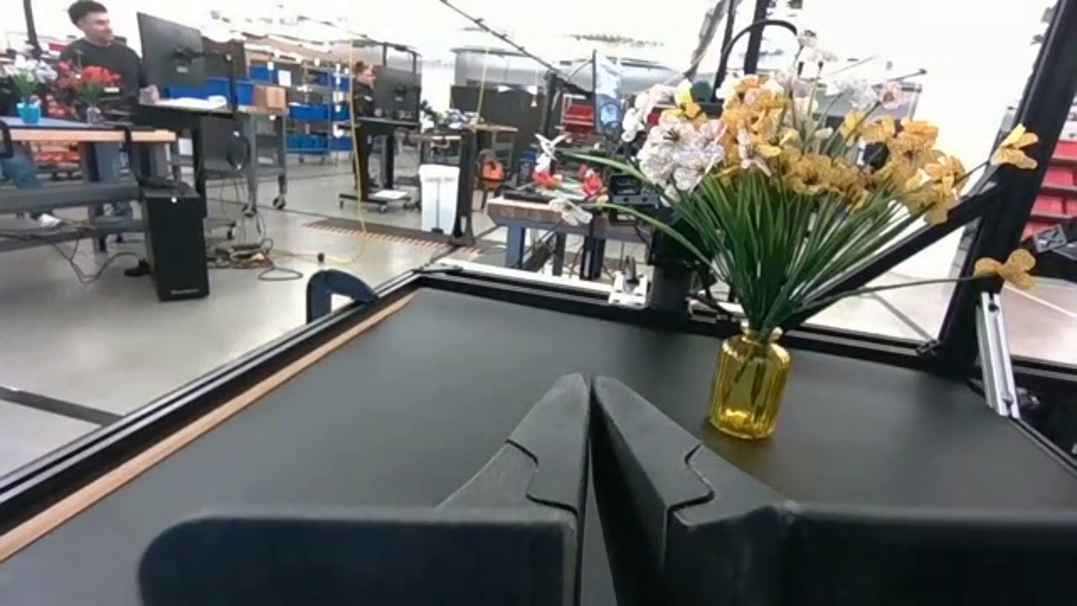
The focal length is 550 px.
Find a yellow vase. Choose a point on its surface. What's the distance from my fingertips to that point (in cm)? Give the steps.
Where the fingertips would meet: at (592, 403), depth ≈ 11.0 cm
Yellow vase: at (753, 359), depth ≈ 47.6 cm
Ahead = object depth - fingertip depth = 47.6 - 11.0 = 36.6 cm
Right of the fingertips ≈ 17.4 cm
Down from the fingertips ≈ 2.6 cm
Straight-line distance = √(ahead² + right² + down²) = √(36.6² + 17.4² + 2.6²) = 40.6 cm
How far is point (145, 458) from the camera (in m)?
0.38
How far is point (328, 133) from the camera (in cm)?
540.9
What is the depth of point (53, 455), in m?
0.36
